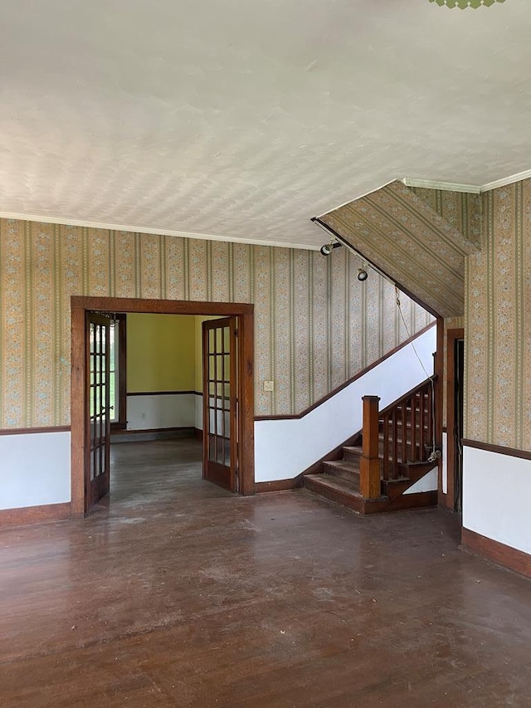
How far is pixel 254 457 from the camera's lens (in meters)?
5.68

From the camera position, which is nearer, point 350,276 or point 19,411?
point 19,411

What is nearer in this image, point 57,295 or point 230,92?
point 230,92

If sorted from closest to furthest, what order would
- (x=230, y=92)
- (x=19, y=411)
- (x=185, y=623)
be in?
1. (x=230, y=92)
2. (x=185, y=623)
3. (x=19, y=411)

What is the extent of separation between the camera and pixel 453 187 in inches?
150

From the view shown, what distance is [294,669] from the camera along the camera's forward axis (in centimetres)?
249

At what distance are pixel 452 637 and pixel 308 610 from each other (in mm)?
798

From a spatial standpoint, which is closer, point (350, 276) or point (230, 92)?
point (230, 92)

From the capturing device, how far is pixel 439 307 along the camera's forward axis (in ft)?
16.5

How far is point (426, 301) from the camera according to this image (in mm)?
4988

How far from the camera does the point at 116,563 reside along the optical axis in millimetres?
3762

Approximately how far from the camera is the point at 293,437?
5902mm

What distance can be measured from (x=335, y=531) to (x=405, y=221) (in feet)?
8.58

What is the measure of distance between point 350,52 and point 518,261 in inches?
85.3

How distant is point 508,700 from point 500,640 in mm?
521

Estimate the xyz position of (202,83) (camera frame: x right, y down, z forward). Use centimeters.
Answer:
(-29, -122, 235)

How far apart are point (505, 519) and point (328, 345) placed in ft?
9.42

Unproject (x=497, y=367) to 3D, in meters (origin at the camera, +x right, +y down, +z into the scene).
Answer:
(1.69, 0.10, 3.82)

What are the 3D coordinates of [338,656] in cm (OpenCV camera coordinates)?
(36, 150, 259)

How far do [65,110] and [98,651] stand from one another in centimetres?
273

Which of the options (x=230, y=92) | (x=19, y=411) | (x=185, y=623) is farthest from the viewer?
(x=19, y=411)

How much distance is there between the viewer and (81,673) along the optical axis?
2.46 m

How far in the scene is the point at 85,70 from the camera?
2.24 m
